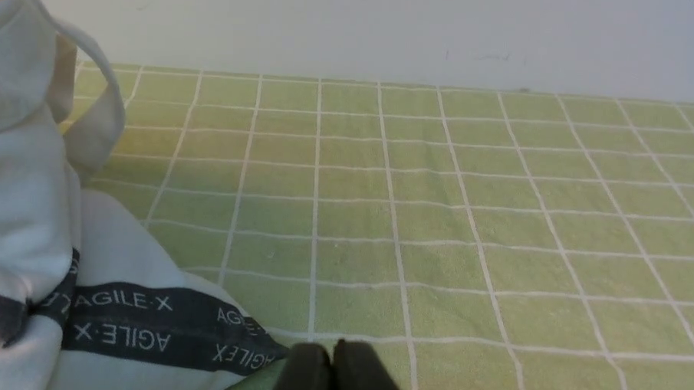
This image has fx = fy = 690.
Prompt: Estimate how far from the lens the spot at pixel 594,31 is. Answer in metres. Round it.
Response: Approx. 0.58 m

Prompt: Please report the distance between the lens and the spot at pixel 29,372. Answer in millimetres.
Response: Approx. 212 mm

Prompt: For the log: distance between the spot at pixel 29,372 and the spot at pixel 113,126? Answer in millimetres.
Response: Approx. 183 mm

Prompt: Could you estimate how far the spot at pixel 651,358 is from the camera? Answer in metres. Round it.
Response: Approx. 0.37 m

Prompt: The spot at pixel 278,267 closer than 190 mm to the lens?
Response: No

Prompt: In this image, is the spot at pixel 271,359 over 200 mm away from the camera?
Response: Yes

